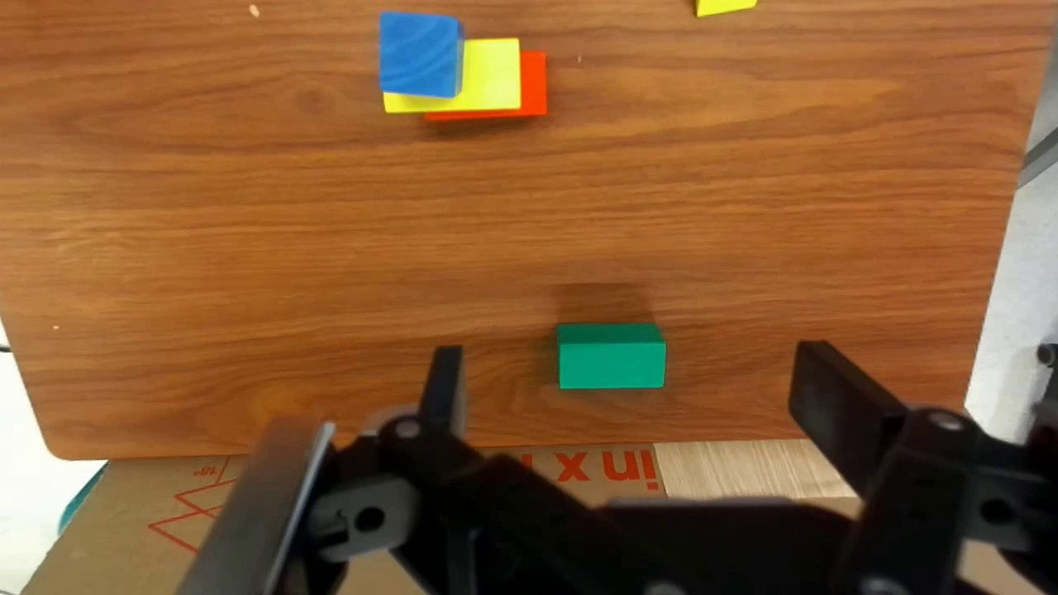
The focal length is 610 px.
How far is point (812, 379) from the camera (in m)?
0.15
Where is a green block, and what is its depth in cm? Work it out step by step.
Location: (612, 354)
Endpoints: (559, 356), (665, 356)
Size in pixels = 665 − 559 = 106 px
Real size ≈ 6.1 cm
Depth = focal length × real size / size in pixels = 610 × 6.1 / 106 = 35.1 cm
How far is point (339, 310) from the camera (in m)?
0.37
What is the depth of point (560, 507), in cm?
8.6
